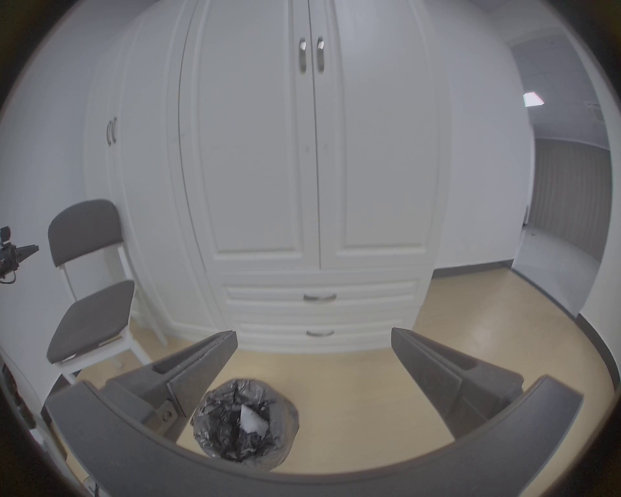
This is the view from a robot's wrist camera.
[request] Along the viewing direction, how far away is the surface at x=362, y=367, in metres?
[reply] The depth is 0.607 metres.
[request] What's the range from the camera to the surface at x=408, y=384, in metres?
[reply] 0.500 metres from the camera.
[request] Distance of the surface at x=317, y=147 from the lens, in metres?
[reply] Depth: 0.379 metres.
